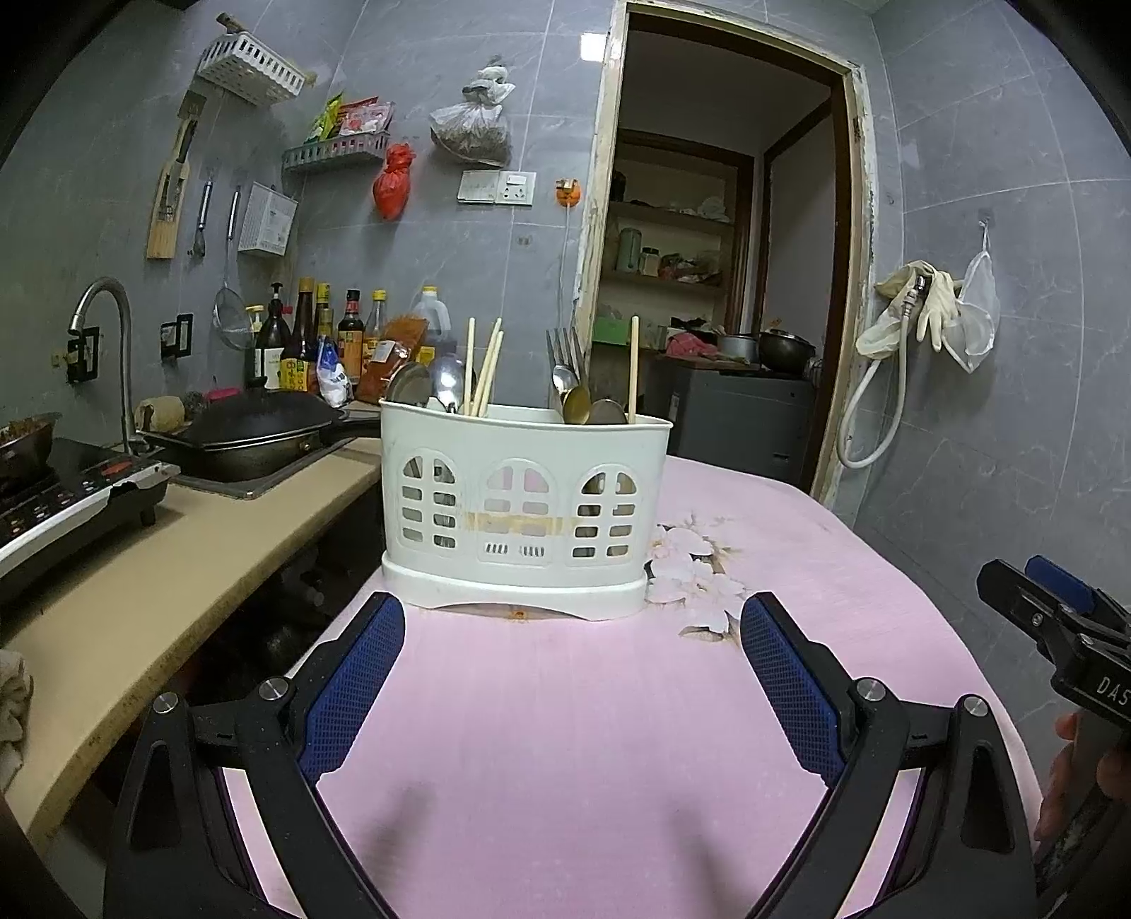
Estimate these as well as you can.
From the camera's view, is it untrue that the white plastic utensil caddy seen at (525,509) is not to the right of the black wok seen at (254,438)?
yes
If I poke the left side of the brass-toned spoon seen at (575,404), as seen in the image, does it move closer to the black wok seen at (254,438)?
no
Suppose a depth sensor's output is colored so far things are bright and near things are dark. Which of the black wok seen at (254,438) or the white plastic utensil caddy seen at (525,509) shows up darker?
the white plastic utensil caddy
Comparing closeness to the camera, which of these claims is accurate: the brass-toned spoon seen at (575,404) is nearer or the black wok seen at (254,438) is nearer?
the brass-toned spoon is nearer
